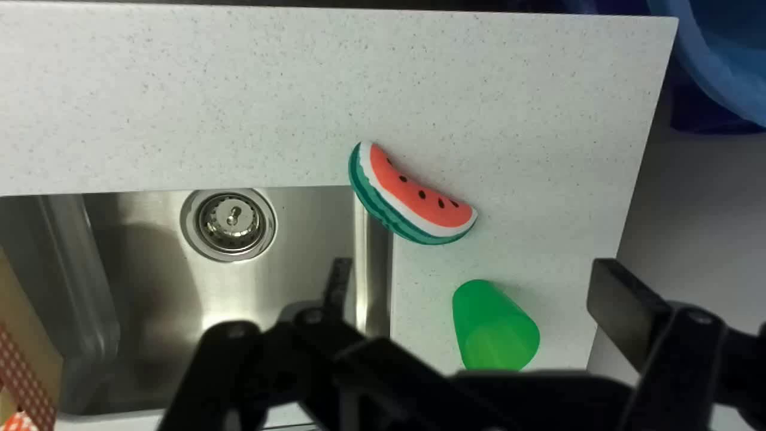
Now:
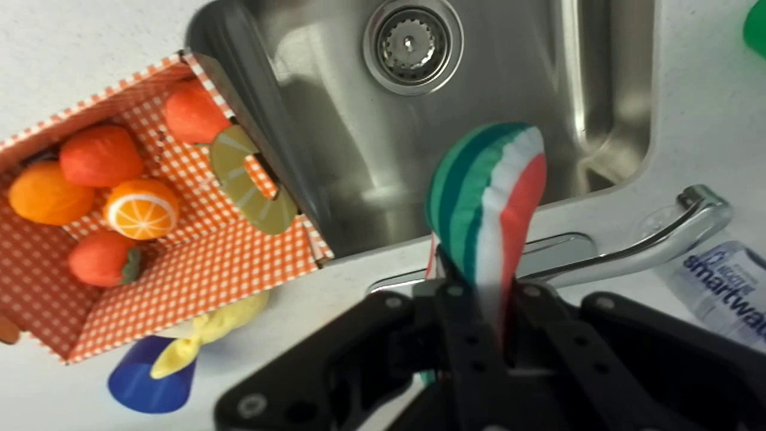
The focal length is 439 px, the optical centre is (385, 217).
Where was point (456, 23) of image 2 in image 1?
[272, 215]
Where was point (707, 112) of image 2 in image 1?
[429, 350]
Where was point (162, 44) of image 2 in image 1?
out of view
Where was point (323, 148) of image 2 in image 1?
[130, 288]
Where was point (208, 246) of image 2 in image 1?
out of view
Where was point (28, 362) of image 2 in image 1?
out of view
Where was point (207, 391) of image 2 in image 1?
out of view
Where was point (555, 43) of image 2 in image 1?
[351, 250]
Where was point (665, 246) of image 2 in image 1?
out of view
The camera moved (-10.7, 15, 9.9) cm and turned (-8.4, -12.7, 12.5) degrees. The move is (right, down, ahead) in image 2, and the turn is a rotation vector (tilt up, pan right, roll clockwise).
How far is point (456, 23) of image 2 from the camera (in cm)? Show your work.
Match in image 1: (272, 215)
Lens distortion: small
Without the rotation = (272, 215) rotated by (8.4, 12.7, -12.5) degrees = (366, 165)
Parallax in y = 165 - 23 = 142 px
Pixels from centre = 165 - 217 = -52 px
Depth = (focal length · move down - pixels from centre · move ahead) / parallax = (439 · 15 - (-52) · 9.9) / 142 = (6585 - (-514.8)) / 142 = 7099.8 / 142 = 50.0 cm
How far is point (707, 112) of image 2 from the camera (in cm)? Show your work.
Match in image 1: (429, 350)
Lens distortion: small
Without the rotation = (429, 350) rotated by (8.4, 12.7, -12.5) degrees = (550, 264)
Parallax in x = 550 - 707 = -157 px
Pixels from centre = 550 - 385 = 165 px
Depth = (focal length · move right - pixels from centre · move ahead) / parallax = (439 · (-10.7) - 165 · 9.9) / (-157) = (-4697.3 - 1633.5) / (-157) = -6330.8 / (-157) = 40.3 cm
